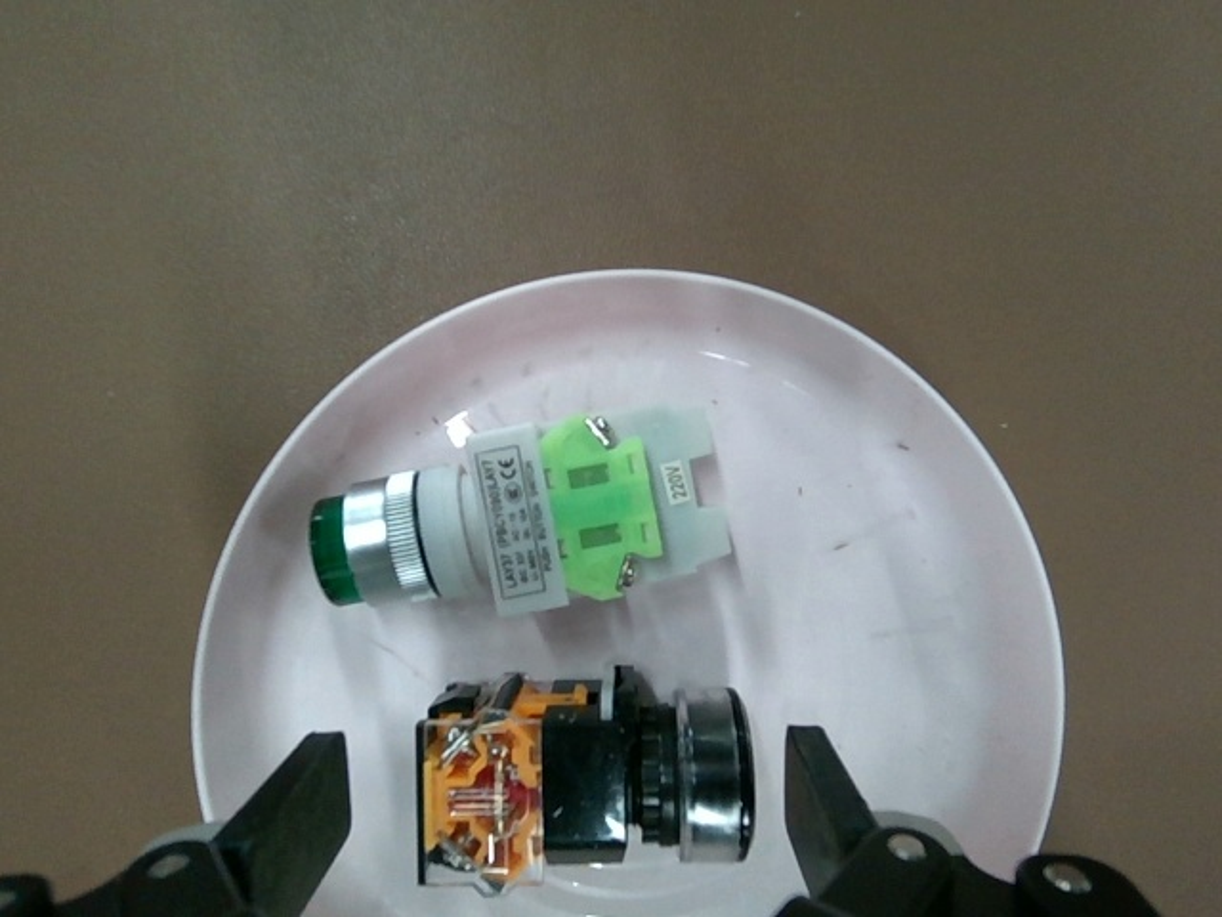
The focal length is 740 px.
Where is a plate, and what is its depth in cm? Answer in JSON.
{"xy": [881, 612], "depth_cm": 17.5}
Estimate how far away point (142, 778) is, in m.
0.169
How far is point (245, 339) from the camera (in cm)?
17.2
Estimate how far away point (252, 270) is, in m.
0.172
